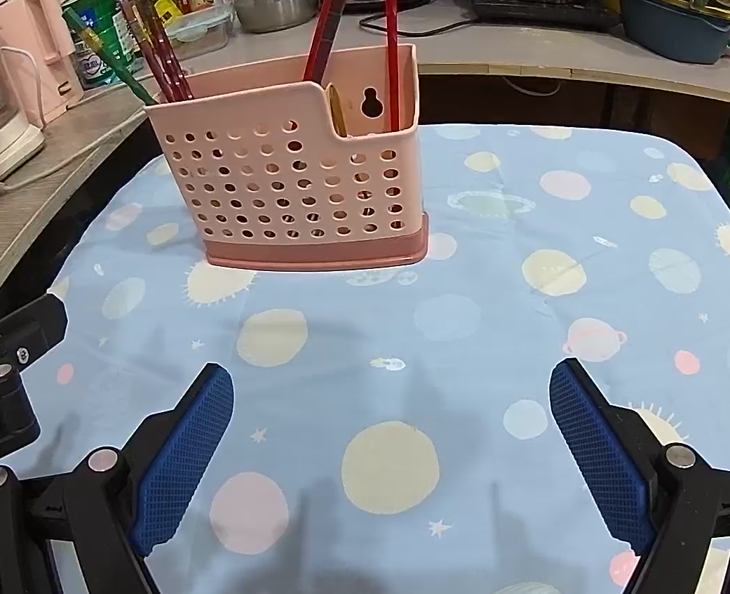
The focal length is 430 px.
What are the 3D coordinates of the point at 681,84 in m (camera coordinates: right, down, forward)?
(0.449, -0.292, 0.441)

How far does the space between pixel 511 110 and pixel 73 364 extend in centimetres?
69.0

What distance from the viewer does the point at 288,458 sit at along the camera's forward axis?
0.233 metres

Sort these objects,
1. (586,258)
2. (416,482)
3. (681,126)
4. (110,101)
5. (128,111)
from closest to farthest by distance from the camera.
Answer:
(416,482) → (586,258) → (128,111) → (110,101) → (681,126)

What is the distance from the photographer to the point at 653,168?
35.6 cm

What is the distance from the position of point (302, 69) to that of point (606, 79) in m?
0.441

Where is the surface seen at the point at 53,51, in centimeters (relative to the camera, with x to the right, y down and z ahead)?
(-51.4, -37.1, 48.1)

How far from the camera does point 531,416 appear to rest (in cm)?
22.6

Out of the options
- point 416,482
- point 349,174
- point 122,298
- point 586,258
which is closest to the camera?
point 416,482

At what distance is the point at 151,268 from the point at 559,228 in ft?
1.154

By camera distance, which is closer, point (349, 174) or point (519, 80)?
point (349, 174)

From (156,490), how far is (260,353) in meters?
0.212

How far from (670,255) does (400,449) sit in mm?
252

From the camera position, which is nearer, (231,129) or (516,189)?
(231,129)

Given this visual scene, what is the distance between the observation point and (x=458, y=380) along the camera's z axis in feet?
0.817

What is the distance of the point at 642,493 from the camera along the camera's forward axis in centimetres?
6.1

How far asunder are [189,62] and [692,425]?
86.1cm

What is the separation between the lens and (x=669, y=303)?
25.3 centimetres

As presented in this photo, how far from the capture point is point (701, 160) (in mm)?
631

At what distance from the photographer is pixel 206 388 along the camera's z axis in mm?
100

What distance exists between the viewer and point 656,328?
0.242 metres

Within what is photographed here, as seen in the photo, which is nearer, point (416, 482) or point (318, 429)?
point (416, 482)

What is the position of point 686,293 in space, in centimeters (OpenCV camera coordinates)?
(23.2, 0.4, 25.4)
